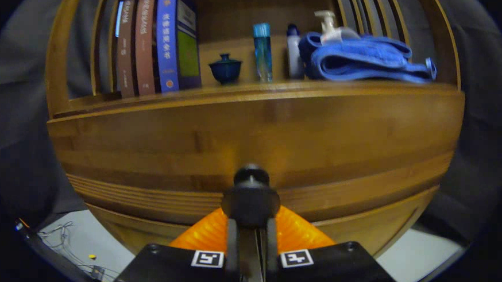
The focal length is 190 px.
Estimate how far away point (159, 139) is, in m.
0.14
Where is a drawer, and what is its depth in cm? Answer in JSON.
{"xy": [341, 139], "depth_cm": 13.8}
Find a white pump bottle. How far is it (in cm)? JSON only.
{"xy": [328, 24], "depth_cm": 35.0}
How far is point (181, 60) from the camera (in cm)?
33.5
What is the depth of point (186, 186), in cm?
15.5
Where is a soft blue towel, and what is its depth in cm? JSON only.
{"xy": [367, 61], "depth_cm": 17.6}
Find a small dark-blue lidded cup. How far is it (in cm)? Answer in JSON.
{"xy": [224, 68], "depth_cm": 36.4}
